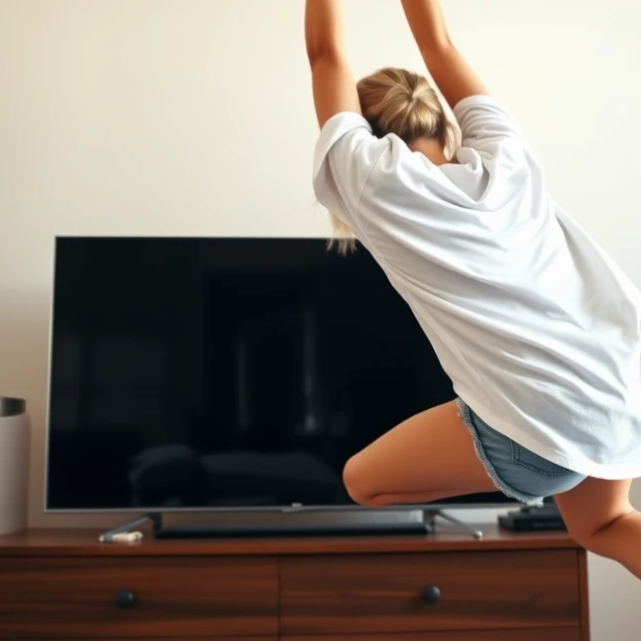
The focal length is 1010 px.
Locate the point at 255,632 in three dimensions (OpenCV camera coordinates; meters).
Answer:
(-0.17, 0.84, 2.74)

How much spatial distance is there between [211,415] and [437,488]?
5.00ft

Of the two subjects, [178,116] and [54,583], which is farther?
[178,116]

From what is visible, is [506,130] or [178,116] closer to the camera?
[506,130]

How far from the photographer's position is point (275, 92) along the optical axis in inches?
139

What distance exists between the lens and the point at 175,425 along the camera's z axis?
3.12 meters

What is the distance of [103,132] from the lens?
139 inches

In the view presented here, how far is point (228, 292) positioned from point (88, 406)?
0.54 m

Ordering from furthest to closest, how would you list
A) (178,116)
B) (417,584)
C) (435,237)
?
(178,116) > (417,584) > (435,237)

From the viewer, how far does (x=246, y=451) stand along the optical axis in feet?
10.2

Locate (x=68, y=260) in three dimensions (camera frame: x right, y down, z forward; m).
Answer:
(-0.77, -0.19, 3.17)

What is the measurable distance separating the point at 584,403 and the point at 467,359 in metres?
0.18

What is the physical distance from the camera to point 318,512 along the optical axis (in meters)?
3.14

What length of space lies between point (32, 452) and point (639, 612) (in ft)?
6.87

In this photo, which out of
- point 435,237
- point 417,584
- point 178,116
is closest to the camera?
point 435,237

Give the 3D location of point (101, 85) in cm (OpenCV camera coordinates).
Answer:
(-76, -81, 356)

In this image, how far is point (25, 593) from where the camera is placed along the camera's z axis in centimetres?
277

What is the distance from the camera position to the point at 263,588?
2.75m

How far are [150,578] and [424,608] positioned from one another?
29.3 inches

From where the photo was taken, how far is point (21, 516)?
3.25 m

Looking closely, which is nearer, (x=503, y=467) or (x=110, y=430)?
(x=503, y=467)

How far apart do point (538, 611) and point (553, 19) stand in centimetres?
207

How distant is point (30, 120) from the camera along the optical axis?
355cm
